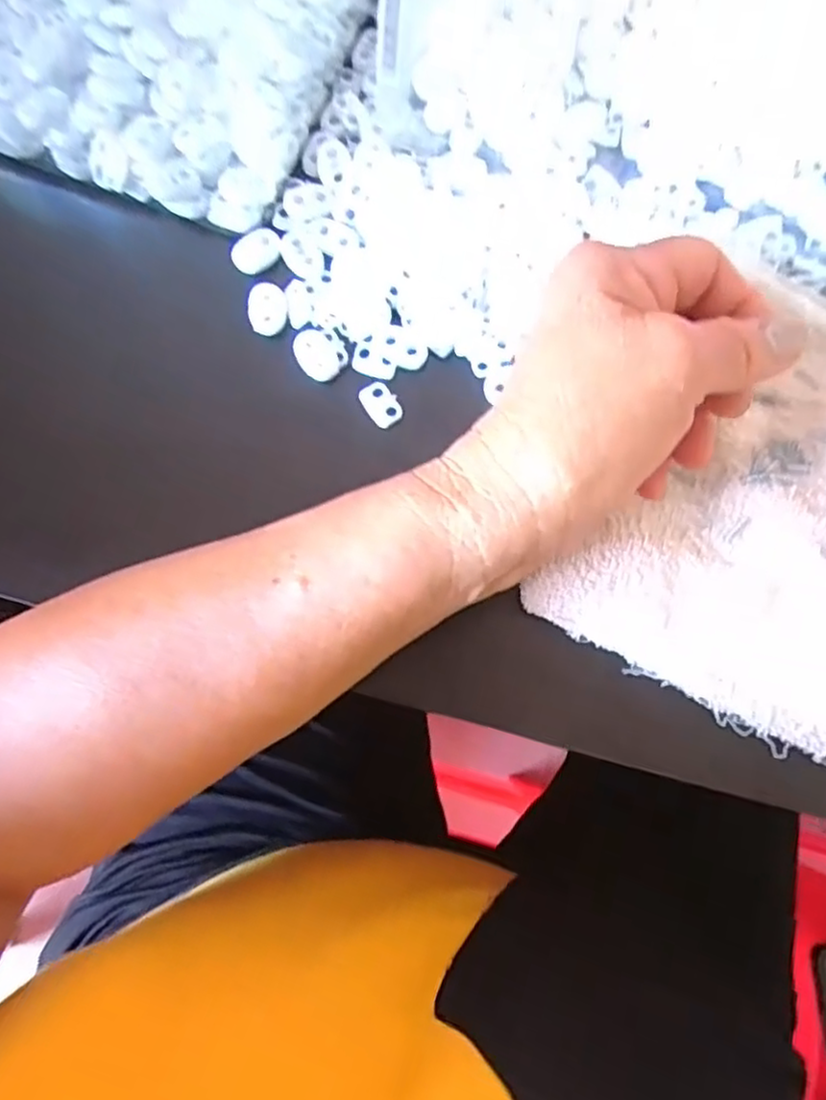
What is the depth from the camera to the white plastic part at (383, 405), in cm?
29.4
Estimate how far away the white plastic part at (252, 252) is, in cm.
30.6
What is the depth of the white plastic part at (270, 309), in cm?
30.1
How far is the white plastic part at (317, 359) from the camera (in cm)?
29.7
